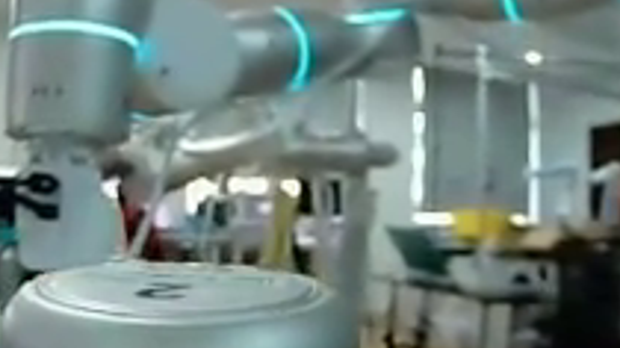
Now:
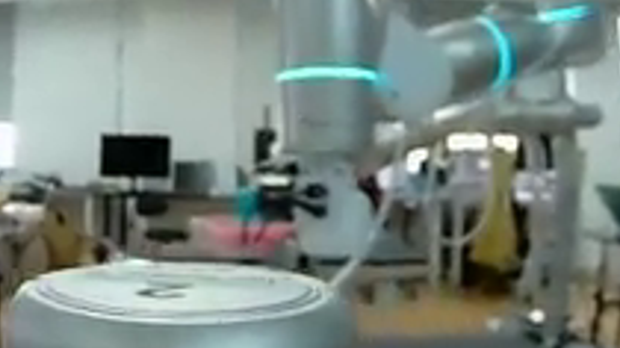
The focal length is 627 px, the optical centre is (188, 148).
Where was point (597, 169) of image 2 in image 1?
[389, 210]
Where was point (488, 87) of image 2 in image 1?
[282, 88]
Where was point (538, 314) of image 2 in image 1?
out of view
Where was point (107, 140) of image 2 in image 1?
out of view
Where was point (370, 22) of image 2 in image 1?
out of view
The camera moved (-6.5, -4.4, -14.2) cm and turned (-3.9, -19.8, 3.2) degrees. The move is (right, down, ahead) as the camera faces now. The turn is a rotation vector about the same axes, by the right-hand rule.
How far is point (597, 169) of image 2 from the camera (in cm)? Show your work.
Same point in image 1: (389, 210)
Lens distortion: too large to triangulate
Depth by eye ≈ 447.0 cm
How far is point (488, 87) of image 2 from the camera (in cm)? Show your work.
Same point in image 1: (282, 88)
Lens distortion: too large to triangulate
Depth by eye ≈ 73.8 cm
